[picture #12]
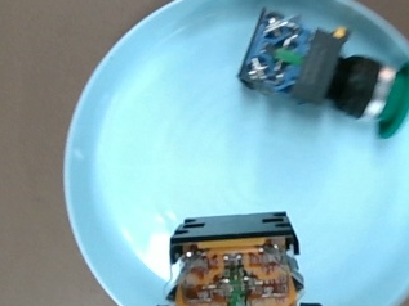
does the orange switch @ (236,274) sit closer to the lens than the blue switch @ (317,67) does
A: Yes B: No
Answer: A
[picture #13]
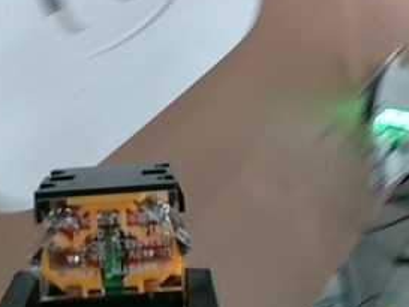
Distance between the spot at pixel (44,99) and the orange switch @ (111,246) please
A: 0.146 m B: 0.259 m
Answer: B
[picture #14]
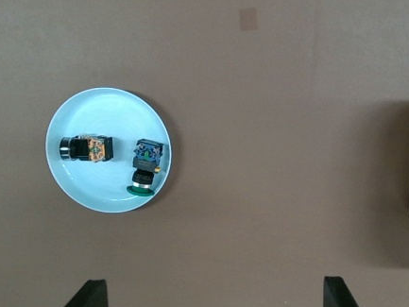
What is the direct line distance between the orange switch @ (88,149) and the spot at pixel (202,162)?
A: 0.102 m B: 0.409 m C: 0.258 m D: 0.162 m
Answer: D
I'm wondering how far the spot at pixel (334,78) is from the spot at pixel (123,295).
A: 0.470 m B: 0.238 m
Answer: A
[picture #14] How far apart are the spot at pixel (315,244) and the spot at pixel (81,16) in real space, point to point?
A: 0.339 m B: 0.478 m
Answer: B
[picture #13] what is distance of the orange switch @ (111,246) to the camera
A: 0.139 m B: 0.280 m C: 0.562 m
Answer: A
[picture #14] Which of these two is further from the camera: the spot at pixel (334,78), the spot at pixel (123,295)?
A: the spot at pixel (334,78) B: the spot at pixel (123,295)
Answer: B
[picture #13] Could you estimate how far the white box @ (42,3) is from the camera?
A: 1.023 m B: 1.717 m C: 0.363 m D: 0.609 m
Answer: C
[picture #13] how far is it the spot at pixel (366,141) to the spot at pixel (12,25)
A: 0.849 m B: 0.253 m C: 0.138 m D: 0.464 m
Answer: A
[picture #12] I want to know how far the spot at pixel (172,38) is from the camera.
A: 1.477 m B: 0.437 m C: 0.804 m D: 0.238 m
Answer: D
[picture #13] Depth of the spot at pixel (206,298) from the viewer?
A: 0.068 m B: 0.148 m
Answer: B
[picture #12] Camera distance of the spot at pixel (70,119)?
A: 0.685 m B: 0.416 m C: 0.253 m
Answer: C
